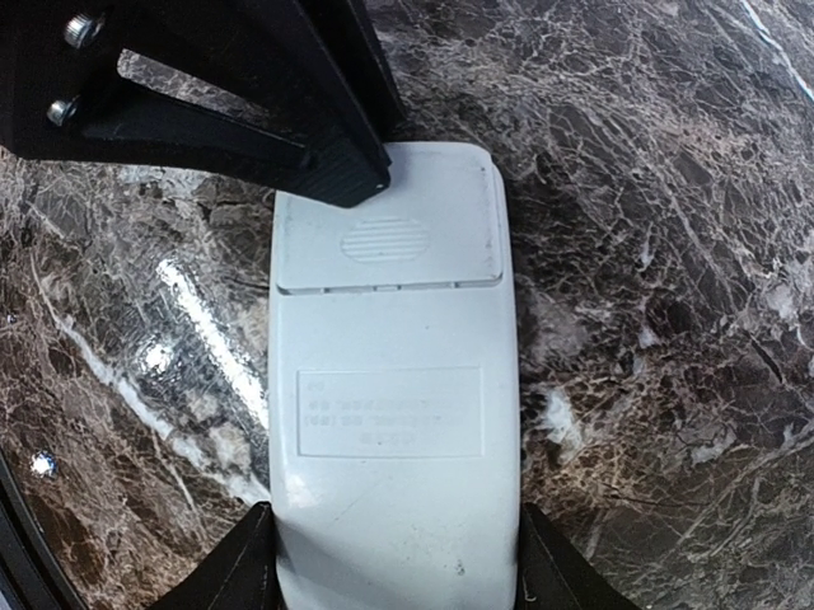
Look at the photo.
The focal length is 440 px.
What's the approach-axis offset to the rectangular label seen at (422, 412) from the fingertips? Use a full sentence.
Along where the gripper points, the separation between its tips and the rectangular label seen at (422, 412) is 0.5 cm.

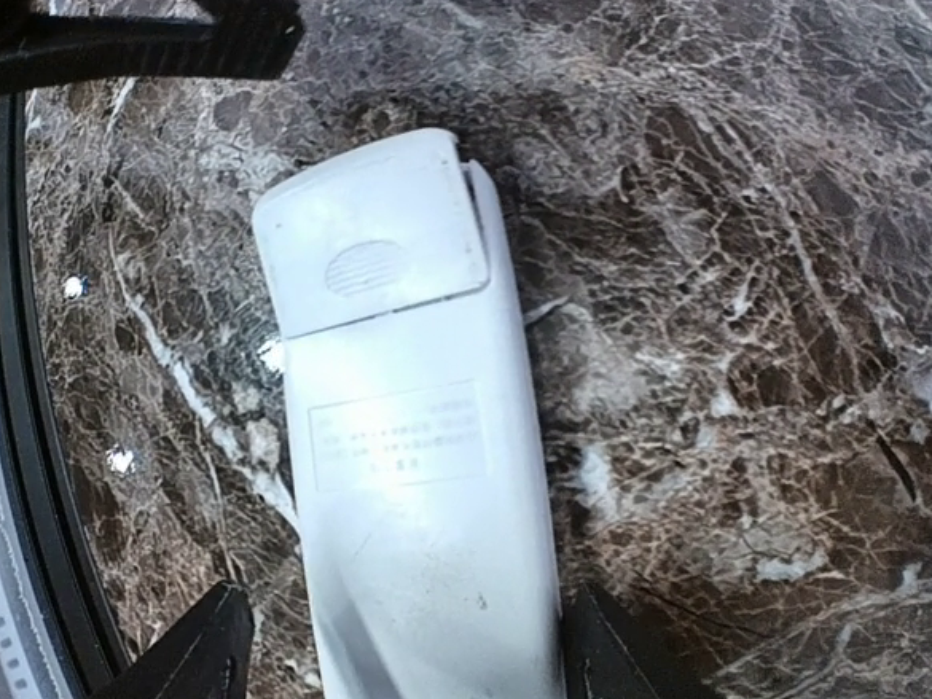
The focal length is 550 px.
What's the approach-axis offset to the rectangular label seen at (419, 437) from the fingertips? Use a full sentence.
Along where the gripper points, the separation between its tips and the rectangular label seen at (419, 437) is 2.3 cm.

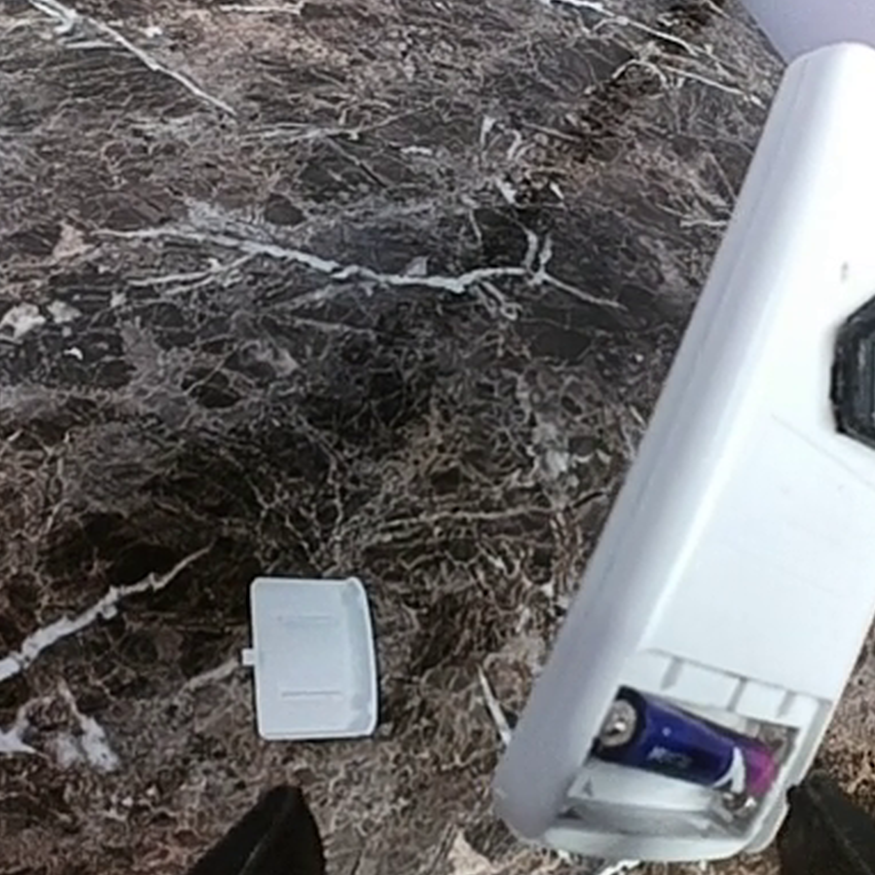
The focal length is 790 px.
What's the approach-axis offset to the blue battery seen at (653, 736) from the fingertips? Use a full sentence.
Along where the gripper points, the separation between its tips and the blue battery seen at (653, 736) is 0.9 cm.

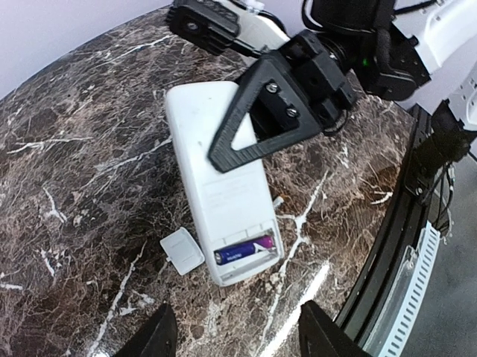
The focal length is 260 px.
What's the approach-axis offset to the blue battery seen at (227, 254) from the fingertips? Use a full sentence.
Along where the gripper points, the separation between its tips and the blue battery seen at (227, 254) is 5.9 cm.

